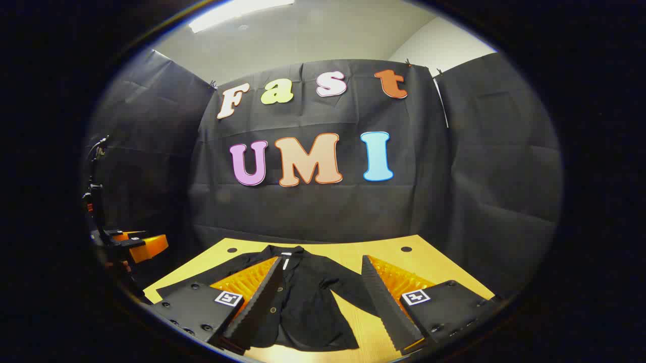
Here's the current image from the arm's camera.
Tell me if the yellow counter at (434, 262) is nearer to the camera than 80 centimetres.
yes
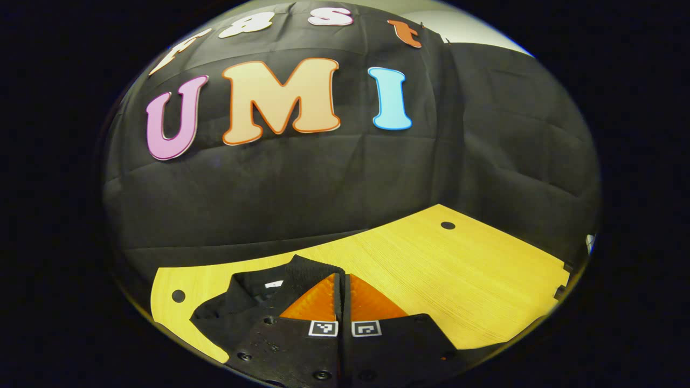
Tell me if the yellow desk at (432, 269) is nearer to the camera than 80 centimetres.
yes
